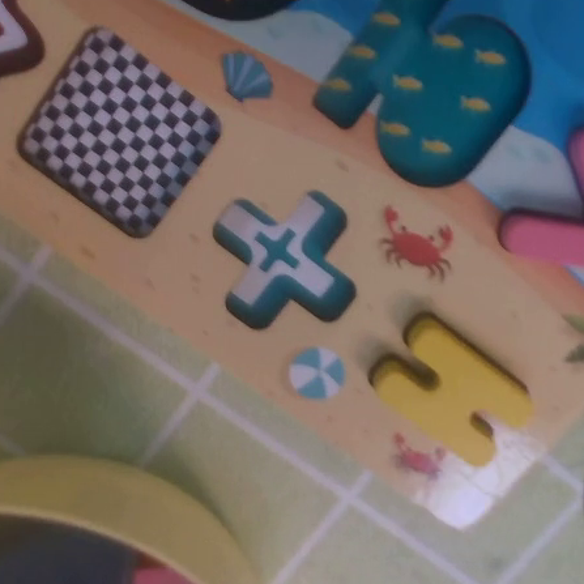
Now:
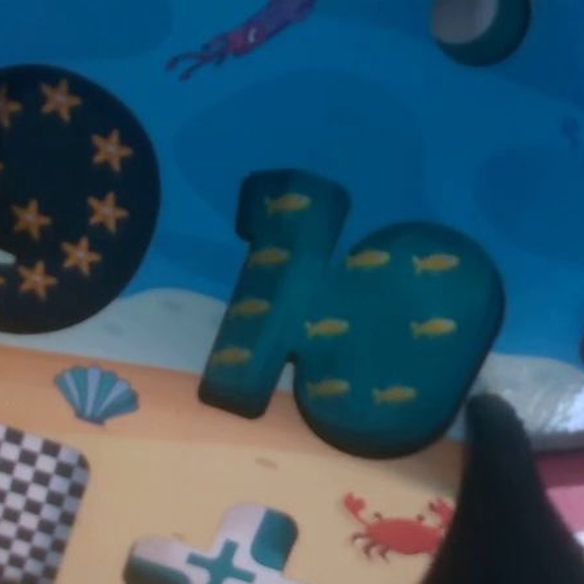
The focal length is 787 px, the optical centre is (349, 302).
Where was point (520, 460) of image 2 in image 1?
on the gripper
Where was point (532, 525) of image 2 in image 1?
on the gripper
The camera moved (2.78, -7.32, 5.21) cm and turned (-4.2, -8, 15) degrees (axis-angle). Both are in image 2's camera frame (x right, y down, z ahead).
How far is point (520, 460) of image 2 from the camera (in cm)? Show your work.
Same point in image 1: it moves with the camera, so can't triangulate
Depth by eye ≈ 9.2 cm
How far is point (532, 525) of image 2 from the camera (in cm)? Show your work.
Same point in image 1: it moves with the camera, so can't triangulate
Depth by eye ≈ 7.8 cm
